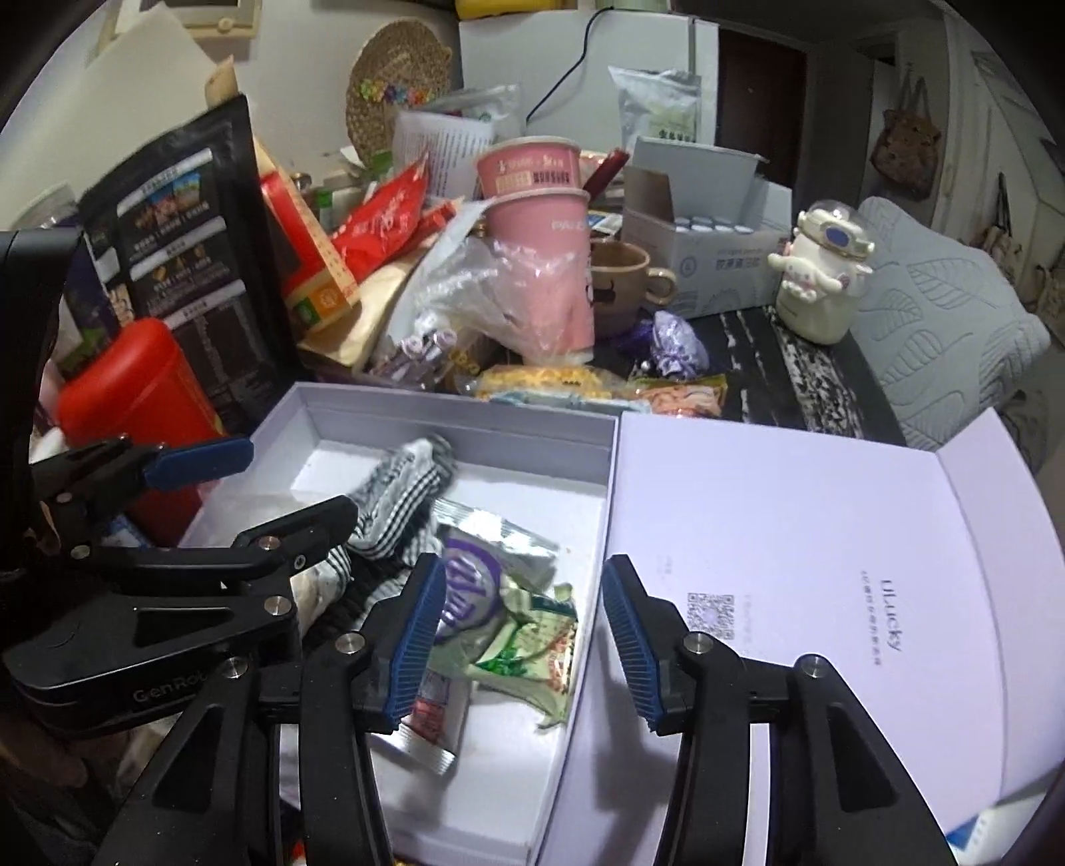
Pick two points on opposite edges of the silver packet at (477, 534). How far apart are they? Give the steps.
Real size: about 6.9 cm
Opposite edges: (432, 512), (554, 571)
Size in the image = sqrt((554 - 432)^2 + (571 - 512)^2) = 136 px
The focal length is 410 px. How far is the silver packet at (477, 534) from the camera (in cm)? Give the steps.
Distance = focal length * real size / size in the image = 410 * 6.9 / 136 = 20.8 cm
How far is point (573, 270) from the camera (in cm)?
25.8
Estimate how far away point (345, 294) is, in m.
0.241
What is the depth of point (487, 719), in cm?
16.4
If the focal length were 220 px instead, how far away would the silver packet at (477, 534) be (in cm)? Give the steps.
Distance = focal length * real size / size in the image = 220 * 6.9 / 136 = 11.2 cm
